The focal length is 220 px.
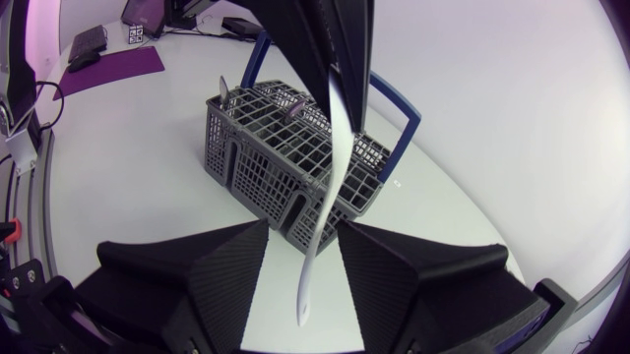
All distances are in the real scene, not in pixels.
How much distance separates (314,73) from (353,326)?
0.283 metres

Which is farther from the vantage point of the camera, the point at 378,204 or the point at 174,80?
the point at 174,80

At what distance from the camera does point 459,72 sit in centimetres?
49.9

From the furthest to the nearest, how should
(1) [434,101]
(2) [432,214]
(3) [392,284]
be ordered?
(1) [434,101] > (2) [432,214] > (3) [392,284]

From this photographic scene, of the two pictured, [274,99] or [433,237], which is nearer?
[274,99]

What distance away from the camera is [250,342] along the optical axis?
0.176m

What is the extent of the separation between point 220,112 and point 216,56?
538 mm

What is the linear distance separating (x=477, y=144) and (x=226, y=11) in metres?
1.493

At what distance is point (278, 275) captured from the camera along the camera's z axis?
0.247 metres

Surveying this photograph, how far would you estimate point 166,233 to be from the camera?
0.747ft

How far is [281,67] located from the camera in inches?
28.76

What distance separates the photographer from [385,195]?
42.7cm

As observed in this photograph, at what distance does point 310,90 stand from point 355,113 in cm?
1.8

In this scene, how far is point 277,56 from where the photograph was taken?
31.71 inches

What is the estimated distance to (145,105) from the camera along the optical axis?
1.196ft

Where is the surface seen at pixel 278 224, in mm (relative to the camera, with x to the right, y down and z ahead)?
(-35, 74, 275)

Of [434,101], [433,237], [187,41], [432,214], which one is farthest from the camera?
[187,41]

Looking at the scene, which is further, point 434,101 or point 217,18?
point 217,18

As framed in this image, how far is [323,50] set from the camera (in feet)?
0.234

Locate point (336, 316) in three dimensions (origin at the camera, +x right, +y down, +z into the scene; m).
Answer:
(0.037, 0.185, 0.228)

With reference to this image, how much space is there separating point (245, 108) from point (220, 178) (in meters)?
0.107

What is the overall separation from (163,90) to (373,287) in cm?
53.7

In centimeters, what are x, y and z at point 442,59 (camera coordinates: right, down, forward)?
(40.6, -31.7, 52.1)
